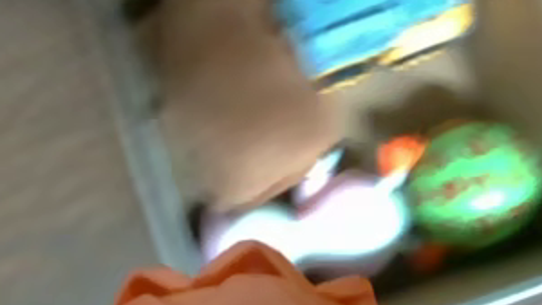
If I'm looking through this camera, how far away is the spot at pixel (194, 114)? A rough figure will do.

Around 0.25 m.

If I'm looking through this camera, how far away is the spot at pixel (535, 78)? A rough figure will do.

Around 0.28 m.

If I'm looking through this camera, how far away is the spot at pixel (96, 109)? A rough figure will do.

Around 0.32 m.

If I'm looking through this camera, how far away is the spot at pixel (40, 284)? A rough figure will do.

Around 0.31 m.

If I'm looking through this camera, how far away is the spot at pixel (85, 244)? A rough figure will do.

Around 0.32 m.

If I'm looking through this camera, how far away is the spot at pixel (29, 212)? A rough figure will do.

Around 0.31 m.

